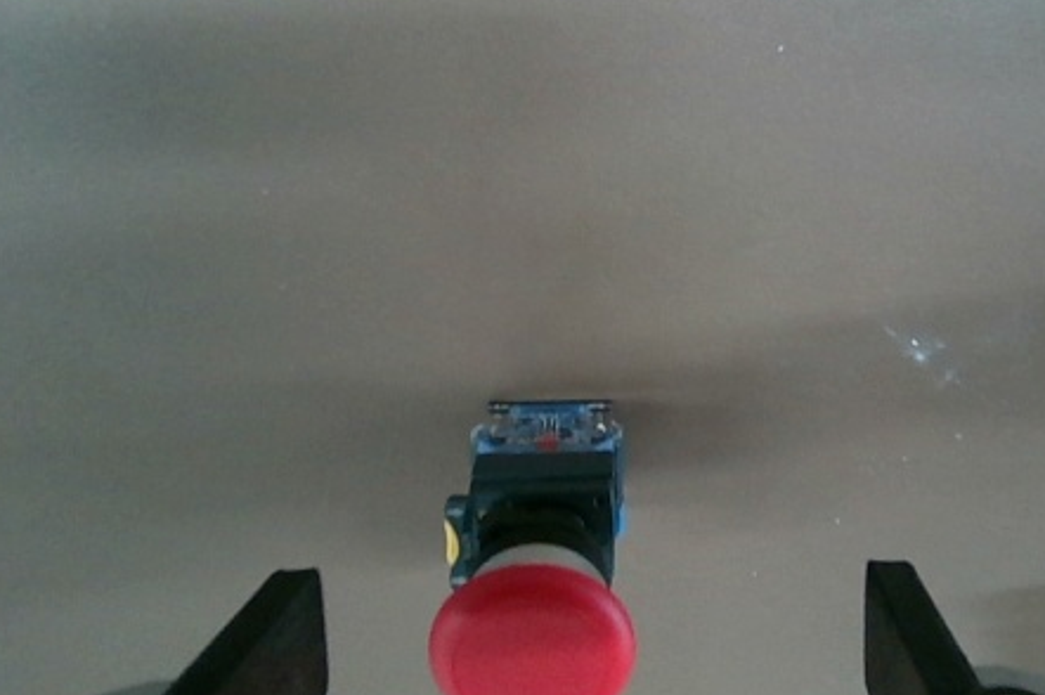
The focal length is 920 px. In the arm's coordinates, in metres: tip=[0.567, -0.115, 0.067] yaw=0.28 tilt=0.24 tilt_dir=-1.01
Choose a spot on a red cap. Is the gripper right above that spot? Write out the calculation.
Red cap: pixel (533, 641)
Where the gripper would land: (597, 428)
Error right in the picture: about -0.012 m
Error up in the picture: about -0.013 m
Picture right, in the arm's axes = (cos(yaw), sin(yaw)) = (cos(0.28), sin(0.28)) = (0.961, 0.276)
Picture up, in the arm's axes = (-sin(yaw), cos(yaw)) = (-0.276, 0.961)
Move = error right * picture right + error up * picture up = -0.012 * (0.961, 0.276) + (-0.013) * (-0.276, 0.961) = (-0.008, -0.016) m
Goal = tip + move = (0.567, -0.115) + (-0.008, -0.016) = (0.559, -0.131) m
Distance to move = sqrt((-0.008)^2 + (-0.016)^2) = 0.018 m
Lined up (within 0.02 m)? 0.018 < 0.02, so yes
